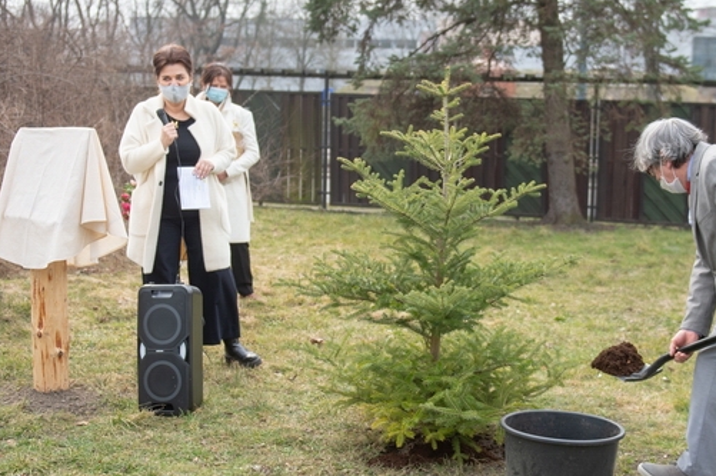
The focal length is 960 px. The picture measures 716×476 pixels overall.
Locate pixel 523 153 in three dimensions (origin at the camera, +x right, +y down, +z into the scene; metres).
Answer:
(2.57, -1.31, 14.76)

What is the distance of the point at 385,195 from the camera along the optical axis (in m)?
4.68

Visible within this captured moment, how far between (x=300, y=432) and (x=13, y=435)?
150 centimetres

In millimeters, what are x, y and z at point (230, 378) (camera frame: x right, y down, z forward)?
(-819, 908, 6271)

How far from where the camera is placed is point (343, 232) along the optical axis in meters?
13.8

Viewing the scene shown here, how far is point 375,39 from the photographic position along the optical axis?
15.9 metres

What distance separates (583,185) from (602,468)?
12.3 m

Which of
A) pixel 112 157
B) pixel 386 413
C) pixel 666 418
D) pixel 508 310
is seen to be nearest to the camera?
pixel 386 413

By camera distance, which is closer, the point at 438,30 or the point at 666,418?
the point at 666,418

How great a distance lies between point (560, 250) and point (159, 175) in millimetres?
7410

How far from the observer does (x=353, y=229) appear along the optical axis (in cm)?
1413

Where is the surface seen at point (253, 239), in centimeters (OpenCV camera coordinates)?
(-137, 2, 1285)

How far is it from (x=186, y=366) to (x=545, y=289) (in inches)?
203

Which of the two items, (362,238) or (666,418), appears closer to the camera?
(666,418)

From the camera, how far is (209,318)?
20.7ft

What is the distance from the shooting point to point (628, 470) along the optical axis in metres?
4.75

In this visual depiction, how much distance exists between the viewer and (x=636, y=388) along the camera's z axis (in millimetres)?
6362

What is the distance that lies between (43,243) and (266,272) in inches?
183

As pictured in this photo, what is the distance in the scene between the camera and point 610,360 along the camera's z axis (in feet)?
14.4

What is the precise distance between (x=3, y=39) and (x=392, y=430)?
24.9 ft

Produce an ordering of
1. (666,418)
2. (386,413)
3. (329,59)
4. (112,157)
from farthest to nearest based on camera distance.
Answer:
1. (329,59)
2. (112,157)
3. (666,418)
4. (386,413)

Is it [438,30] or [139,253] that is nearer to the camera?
[139,253]

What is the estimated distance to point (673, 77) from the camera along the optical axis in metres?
14.3
